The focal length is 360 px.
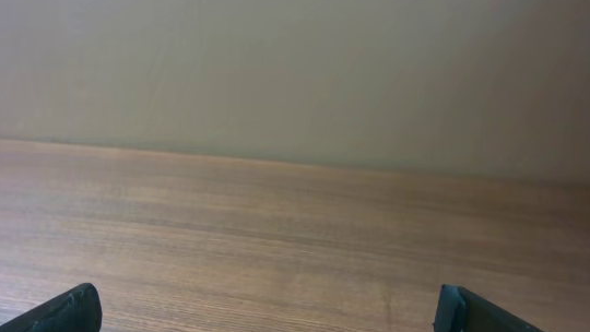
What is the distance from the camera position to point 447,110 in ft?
1.931

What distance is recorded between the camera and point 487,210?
1.689 ft

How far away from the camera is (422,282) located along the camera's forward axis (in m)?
0.373

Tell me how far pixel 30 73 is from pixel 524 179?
2.929 feet

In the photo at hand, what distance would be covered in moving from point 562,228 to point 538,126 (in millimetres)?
183

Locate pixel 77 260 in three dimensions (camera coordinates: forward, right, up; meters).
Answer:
(0.369, -0.238, -0.103)

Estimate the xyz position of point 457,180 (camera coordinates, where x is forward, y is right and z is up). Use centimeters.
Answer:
(59.6, 26.5, -2.5)

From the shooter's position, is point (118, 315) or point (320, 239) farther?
point (320, 239)

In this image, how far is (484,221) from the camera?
0.487 meters

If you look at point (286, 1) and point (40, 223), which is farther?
point (286, 1)

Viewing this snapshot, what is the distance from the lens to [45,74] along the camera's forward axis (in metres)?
0.619

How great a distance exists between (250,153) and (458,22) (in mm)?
388

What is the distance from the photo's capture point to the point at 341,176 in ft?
1.943

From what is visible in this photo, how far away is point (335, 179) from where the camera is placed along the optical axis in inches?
22.77

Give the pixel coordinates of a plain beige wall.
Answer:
(278, 52)

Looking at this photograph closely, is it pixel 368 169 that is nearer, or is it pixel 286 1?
pixel 286 1

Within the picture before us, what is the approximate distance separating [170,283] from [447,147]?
0.488 metres

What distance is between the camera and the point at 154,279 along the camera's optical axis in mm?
351
